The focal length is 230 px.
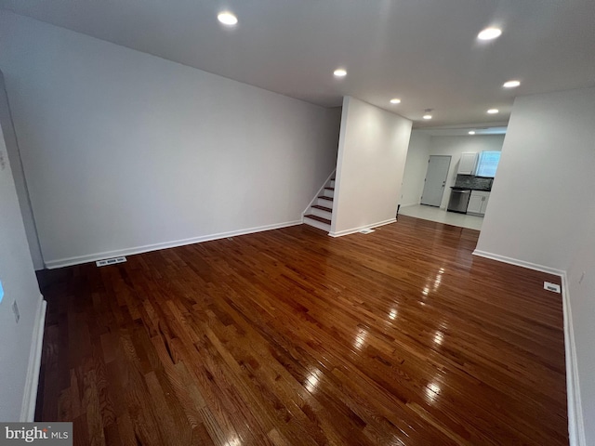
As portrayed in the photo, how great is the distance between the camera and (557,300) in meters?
2.76

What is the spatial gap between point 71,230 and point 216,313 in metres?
2.14

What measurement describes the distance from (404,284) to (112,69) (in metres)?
4.31

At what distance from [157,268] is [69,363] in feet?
4.54

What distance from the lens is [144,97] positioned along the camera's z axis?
2912 mm

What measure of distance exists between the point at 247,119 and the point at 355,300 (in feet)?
10.8

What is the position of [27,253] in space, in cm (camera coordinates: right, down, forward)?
(-213, 24, 183)

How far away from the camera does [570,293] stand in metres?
2.71

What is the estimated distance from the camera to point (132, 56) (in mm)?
2766

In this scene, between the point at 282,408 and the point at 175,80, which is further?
the point at 175,80

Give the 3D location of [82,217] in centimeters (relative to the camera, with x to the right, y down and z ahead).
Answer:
(-257, -6, 277)

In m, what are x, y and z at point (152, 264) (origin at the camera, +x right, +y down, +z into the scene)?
(-1.86, 0.53, 2.97)

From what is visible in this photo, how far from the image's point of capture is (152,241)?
337 centimetres

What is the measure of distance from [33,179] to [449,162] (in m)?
10.4

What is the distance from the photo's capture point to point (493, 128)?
599cm

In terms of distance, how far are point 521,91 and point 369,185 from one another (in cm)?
259

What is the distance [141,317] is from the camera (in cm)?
202

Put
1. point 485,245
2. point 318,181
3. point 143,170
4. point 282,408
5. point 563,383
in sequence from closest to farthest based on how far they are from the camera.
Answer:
1. point 282,408
2. point 563,383
3. point 143,170
4. point 485,245
5. point 318,181

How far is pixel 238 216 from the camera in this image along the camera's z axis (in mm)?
4262

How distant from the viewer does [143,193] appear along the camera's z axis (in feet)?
10.3

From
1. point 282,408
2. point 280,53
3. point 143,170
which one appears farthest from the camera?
point 143,170

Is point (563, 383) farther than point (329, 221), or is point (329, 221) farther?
point (329, 221)

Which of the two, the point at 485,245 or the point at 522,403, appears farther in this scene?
the point at 485,245
